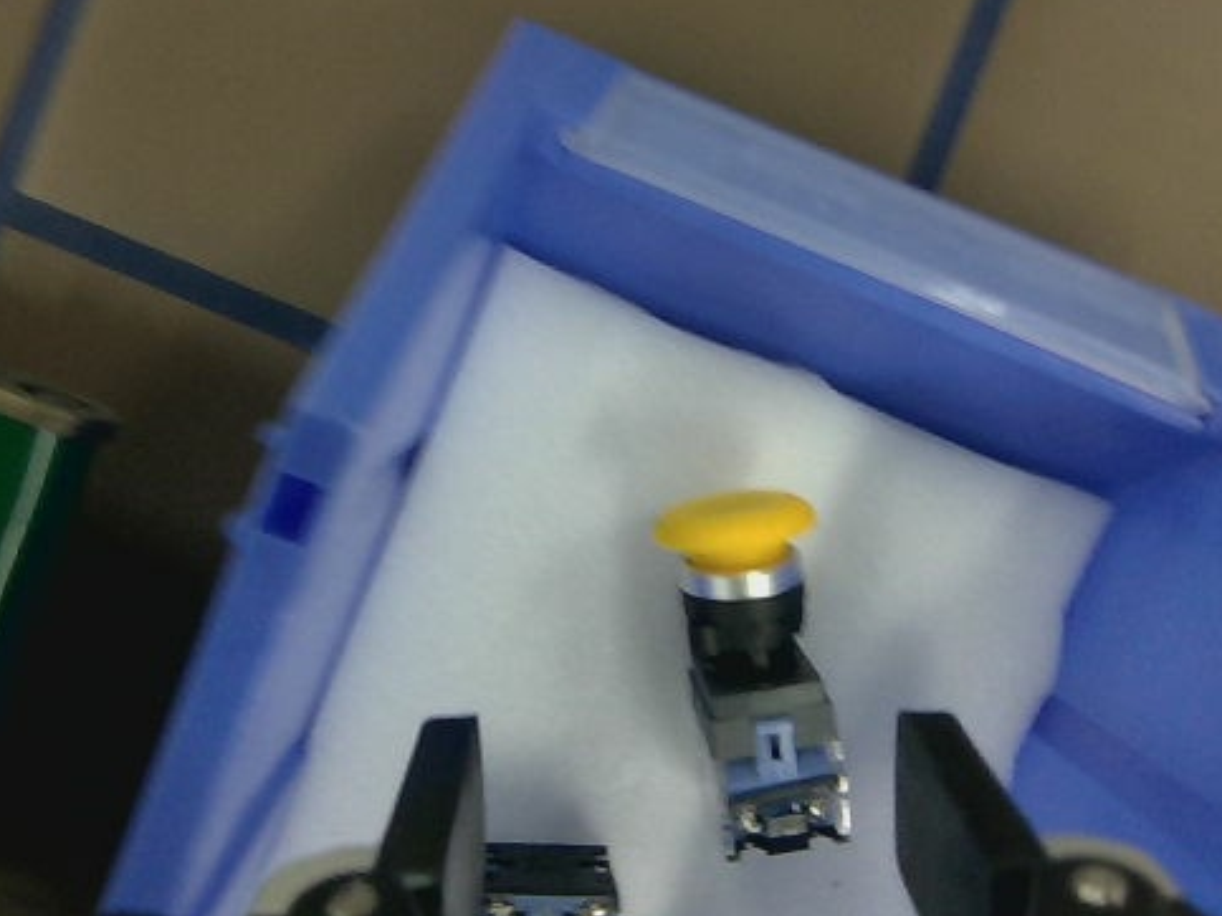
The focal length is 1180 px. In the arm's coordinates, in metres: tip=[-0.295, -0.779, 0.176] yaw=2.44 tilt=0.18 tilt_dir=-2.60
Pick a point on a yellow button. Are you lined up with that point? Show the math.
Yellow button: pixel (740, 626)
Spot straight below the gripper: (617, 610)
Offset right in the picture ≈ 0.026 m
Offset up in the picture ≈ 0.001 m
Picture right, in the arm's axes = (cos(yaw), sin(yaw)) = (cos(2.44), sin(2.44)) = (-0.764, 0.645)
Picture up, in the arm's axes = (-sin(yaw), cos(yaw)) = (-0.645, -0.764)
Move = offset right × picture right + offset up × picture up = 0.026 × (-0.764, 0.645) + 0.001 × (-0.645, -0.764) = (-0.021, 0.016) m
Target = tip + move = (-0.295, -0.779) + (-0.021, 0.016) = (-0.316, -0.763) m
Length of the move = √((-0.021)² + 0.016²) = 0.026 m
Lined up (within 0.02 m)? 0.026 ≥ 0.02, so no
